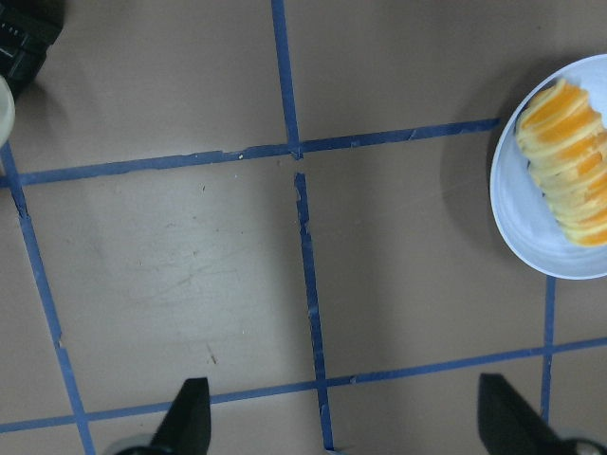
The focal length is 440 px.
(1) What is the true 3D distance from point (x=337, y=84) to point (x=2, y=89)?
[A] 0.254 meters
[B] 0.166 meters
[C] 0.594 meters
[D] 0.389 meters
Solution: [A] 0.254 meters
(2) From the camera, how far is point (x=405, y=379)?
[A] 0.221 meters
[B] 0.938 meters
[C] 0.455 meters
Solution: [C] 0.455 meters
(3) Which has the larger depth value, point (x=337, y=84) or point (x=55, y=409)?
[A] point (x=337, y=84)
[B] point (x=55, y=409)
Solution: [B] point (x=55, y=409)
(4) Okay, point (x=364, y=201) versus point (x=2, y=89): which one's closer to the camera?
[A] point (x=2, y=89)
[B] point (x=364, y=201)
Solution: [A] point (x=2, y=89)
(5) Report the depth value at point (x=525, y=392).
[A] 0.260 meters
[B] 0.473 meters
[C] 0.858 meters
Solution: [B] 0.473 meters
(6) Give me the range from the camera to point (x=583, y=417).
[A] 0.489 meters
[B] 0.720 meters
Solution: [A] 0.489 meters
